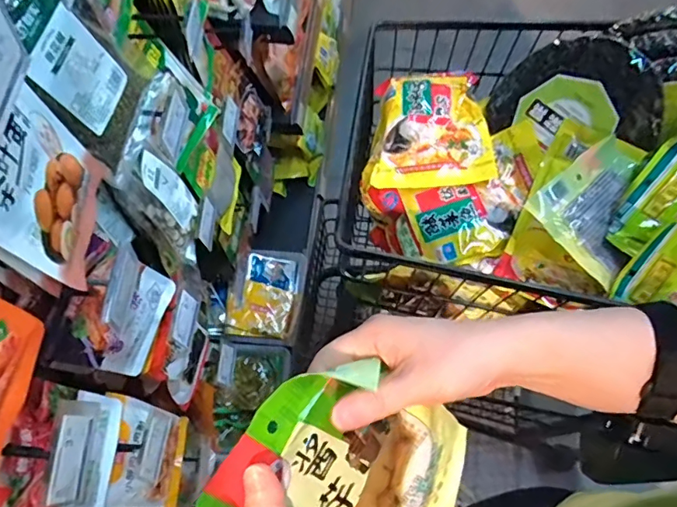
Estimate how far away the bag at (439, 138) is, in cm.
70.1
